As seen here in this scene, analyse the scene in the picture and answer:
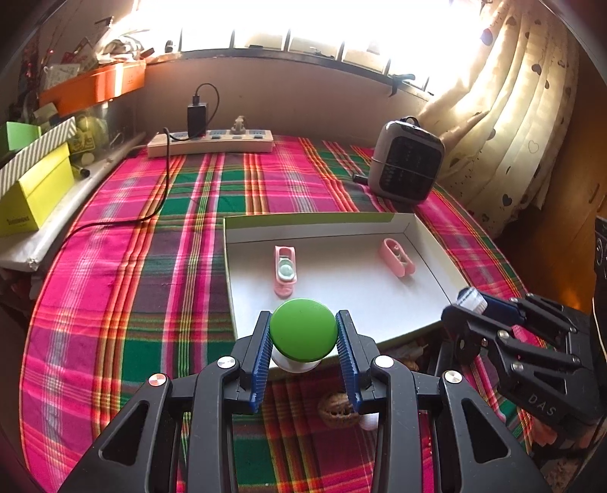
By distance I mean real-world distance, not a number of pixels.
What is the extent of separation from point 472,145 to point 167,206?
0.787m

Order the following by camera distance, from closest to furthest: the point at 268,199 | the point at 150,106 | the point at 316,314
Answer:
the point at 316,314 → the point at 268,199 → the point at 150,106

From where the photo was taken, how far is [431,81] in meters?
0.465

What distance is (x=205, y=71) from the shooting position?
397mm

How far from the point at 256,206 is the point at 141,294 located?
0.566 ft

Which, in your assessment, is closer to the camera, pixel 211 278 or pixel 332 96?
pixel 211 278

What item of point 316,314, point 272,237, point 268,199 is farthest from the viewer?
point 268,199

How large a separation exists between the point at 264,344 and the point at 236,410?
32mm

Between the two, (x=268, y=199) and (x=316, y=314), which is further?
(x=268, y=199)

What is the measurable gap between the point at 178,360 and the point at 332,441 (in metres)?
0.128

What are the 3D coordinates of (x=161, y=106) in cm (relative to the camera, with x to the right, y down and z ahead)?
(-36.2, -38.8, 42.4)

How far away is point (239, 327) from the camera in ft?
0.572

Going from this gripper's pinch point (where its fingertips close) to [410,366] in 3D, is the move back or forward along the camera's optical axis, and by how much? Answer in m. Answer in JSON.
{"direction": "forward", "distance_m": 0.020}

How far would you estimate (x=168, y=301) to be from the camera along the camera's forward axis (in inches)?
7.00

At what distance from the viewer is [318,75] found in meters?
0.454

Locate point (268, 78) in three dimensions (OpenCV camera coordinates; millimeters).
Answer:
(-85, -440, 446)

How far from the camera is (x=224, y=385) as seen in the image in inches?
2.74

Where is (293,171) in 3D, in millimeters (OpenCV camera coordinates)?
(-17, -146, 373)

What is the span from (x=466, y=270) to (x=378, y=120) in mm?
481

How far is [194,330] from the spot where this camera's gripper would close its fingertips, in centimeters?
9.7

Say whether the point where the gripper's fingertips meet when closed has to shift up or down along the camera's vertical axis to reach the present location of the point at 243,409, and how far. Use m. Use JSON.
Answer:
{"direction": "down", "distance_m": 0.017}

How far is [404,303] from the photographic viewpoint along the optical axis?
0.731ft

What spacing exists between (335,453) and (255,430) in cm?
5.9

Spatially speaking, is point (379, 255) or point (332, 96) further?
point (332, 96)

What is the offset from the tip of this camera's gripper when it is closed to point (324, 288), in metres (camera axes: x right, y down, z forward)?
(0.020, -0.006, 0.088)

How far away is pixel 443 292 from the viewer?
0.244 metres

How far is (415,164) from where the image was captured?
31.6cm
